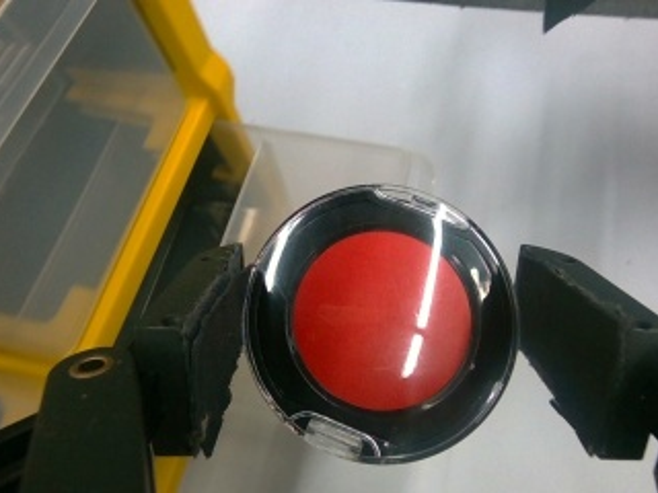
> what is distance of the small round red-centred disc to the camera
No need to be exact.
The distance from the camera to the small round red-centred disc is 9 cm.
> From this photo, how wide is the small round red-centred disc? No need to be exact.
Measured across, the small round red-centred disc comes to 3 cm.
